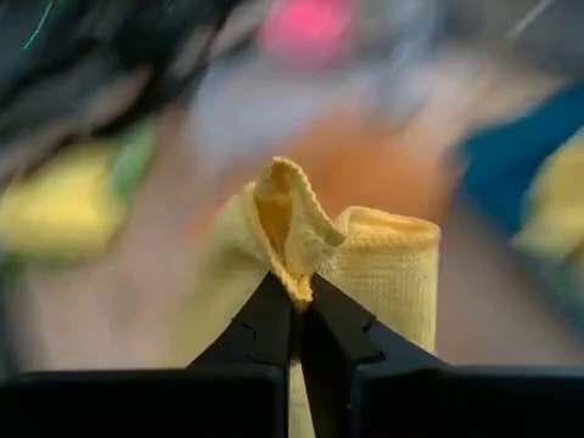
Tell me how far into the scene point (78, 215) sits, measured from the camera. (in inches) Return JSON.
Answer:
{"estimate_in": 21.4}
Which has more distance from the camera: point (567, 341) or point (305, 271)? Return JSON.
Answer:
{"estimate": "point (567, 341)"}
Need the closer of point (145, 125) and point (173, 259) to the camera. Return JSON.
Answer:
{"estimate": "point (173, 259)"}
Relative to the camera, is point (583, 239) nearer than point (321, 83)? Return JSON.
Answer:
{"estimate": true}
